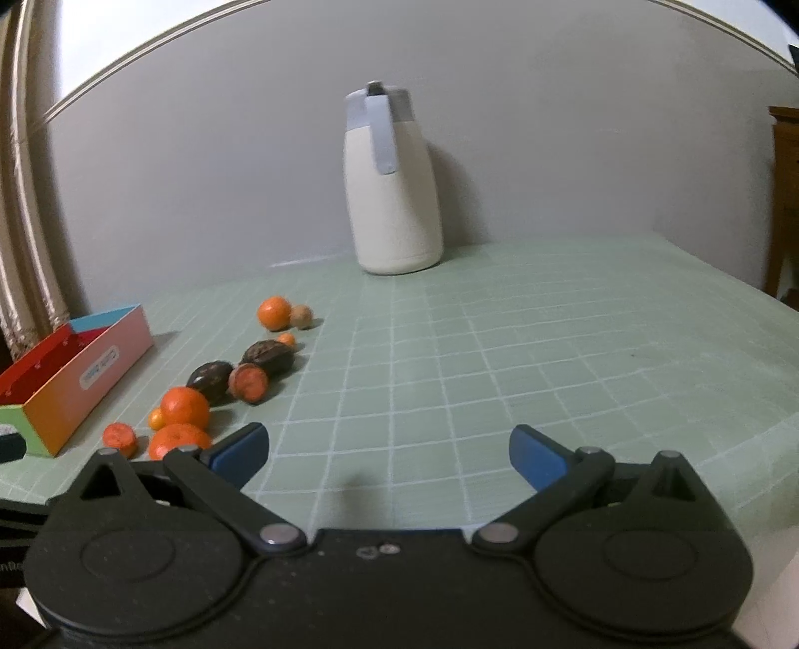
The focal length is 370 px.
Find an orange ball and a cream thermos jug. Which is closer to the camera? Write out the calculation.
Orange ball: pixel (275, 309), depth ≈ 39.7 cm
Cream thermos jug: pixel (392, 201), depth ≈ 47.6 cm
Compare the depths: 39.7 < 47.6
Answer: orange ball
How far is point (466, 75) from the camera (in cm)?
50.5
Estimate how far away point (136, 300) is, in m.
0.70
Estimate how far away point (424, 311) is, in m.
0.40
